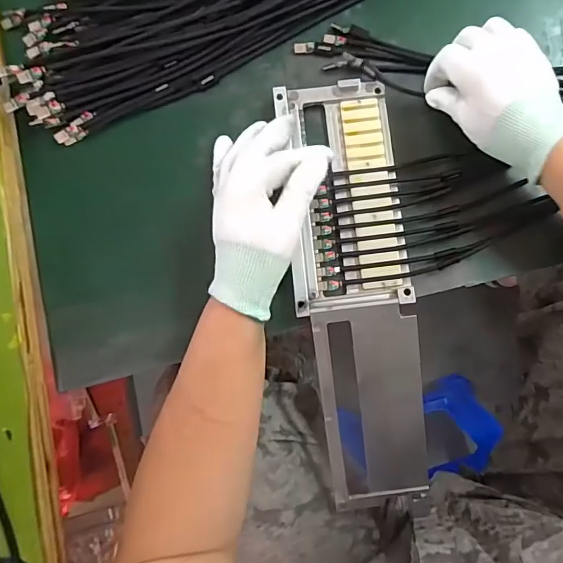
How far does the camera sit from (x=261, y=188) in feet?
1.12

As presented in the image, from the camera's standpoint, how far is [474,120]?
0.33 meters

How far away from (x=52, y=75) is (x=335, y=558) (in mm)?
504

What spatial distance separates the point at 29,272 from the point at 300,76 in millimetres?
292

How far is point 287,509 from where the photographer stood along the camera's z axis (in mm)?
420

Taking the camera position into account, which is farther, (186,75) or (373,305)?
(186,75)

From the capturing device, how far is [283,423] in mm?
439

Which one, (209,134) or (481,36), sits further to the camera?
(209,134)

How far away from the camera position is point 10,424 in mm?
399

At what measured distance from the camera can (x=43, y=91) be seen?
1.357 feet

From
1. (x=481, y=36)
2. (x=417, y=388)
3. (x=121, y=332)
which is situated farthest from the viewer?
(x=121, y=332)

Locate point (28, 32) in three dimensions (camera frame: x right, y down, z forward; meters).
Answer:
(-0.222, -0.226, 0.437)

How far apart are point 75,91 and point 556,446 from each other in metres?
0.56

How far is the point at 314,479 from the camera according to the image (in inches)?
17.40

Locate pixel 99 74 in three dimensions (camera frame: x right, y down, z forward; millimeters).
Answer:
(-155, -184, 420)

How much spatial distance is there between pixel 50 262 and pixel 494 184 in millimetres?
388

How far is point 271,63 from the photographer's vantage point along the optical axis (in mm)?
417

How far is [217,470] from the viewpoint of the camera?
14.02 inches

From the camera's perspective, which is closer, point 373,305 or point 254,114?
point 373,305

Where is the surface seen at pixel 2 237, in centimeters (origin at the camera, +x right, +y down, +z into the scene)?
(-22.7, -3.9, 41.8)

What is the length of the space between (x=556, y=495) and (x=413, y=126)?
15.00 inches

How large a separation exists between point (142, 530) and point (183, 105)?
13.54 inches

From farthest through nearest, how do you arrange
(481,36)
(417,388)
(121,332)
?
(121,332) > (417,388) > (481,36)
